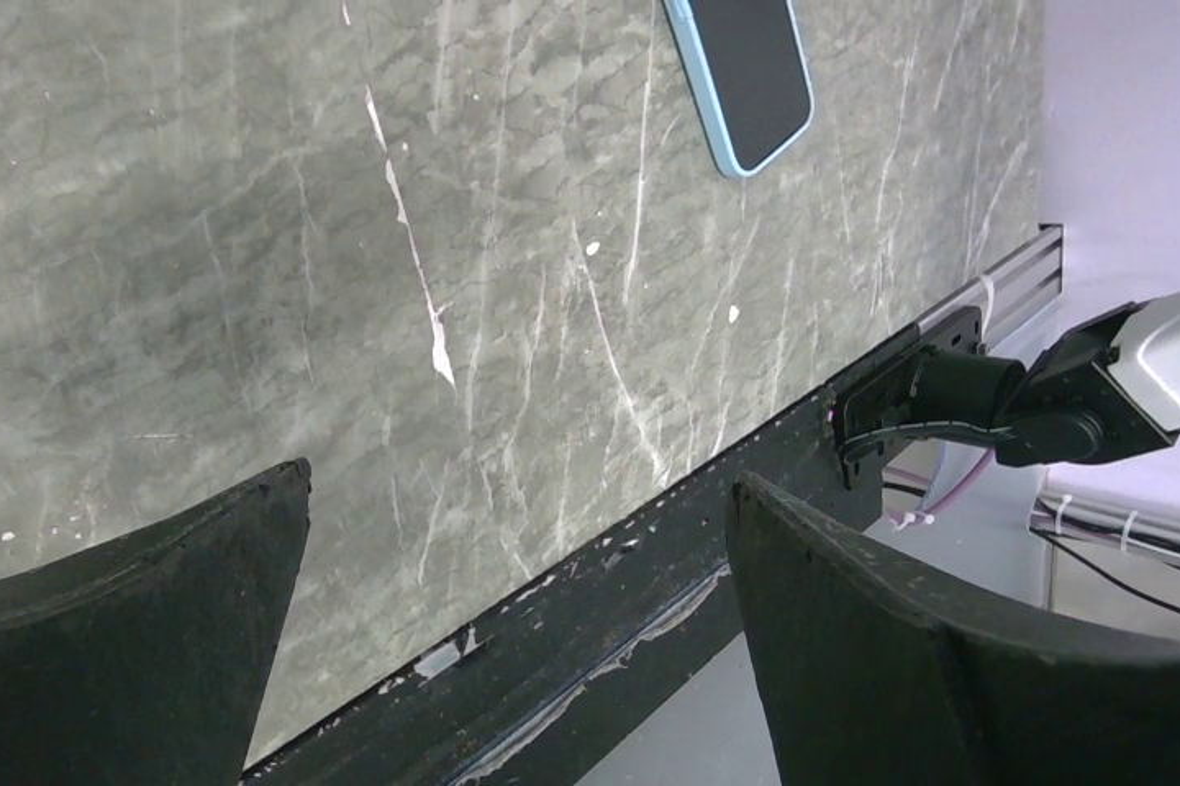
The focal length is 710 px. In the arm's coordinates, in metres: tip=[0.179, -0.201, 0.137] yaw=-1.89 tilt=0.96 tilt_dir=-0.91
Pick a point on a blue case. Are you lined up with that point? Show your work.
Blue case: pixel (708, 110)
Going straight down, the gripper lands at: (304, 407)
Offset right in the image ≈ 0.190 m
Offset up in the image ≈ 0.128 m
Image right, in the arm's axes = (cos(yaw), sin(yaw)) = (cos(-1.89), sin(-1.89)) = (-0.314, -0.949)
Image up, in the arm's axes = (-sin(yaw), cos(yaw)) = (0.949, -0.314)
Move = offset right · image right + offset up · image up = 0.190 · (-0.314, -0.949) + 0.128 · (0.949, -0.314) = (0.062, -0.221) m
Goal = tip + move = (0.179, -0.201) + (0.062, -0.221) = (0.241, -0.422) m
Length of the move = √(0.062² + (-0.221)²) = 0.230 m
Lined up (within 0.02 m)? 0.230 ≥ 0.02, so no
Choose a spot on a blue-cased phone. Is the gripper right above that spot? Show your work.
Blue-cased phone: pixel (738, 33)
Going straight down, the gripper lands at: (304, 407)
Offset right in the image ≈ 0.202 m
Offset up in the image ≈ 0.165 m
Image right, in the arm's axes = (cos(yaw), sin(yaw)) = (cos(-1.89), sin(-1.89)) = (-0.314, -0.949)
Image up, in the arm's axes = (-sin(yaw), cos(yaw)) = (0.949, -0.314)
Move = offset right · image right + offset up · image up = 0.202 · (-0.314, -0.949) + 0.165 · (0.949, -0.314) = (0.093, -0.244) m
Goal = tip + move = (0.179, -0.201) + (0.093, -0.244) = (0.272, -0.445) m
Length of the move = √(0.093² + (-0.244)²) = 0.261 m
Lined up (within 0.02 m)? 0.261 ≥ 0.02, so no
